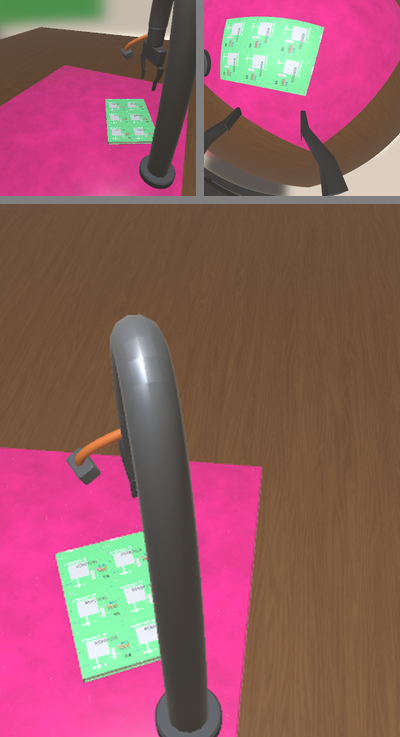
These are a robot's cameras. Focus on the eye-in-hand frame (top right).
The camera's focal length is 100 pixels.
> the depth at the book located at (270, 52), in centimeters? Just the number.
17.6
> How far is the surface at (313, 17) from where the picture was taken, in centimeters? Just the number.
15.4
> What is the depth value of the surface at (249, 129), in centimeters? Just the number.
143.9
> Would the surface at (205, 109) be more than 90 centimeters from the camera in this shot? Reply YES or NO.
YES.
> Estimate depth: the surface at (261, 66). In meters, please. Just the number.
0.187
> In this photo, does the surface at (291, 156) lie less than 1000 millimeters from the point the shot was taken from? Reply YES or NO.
NO.
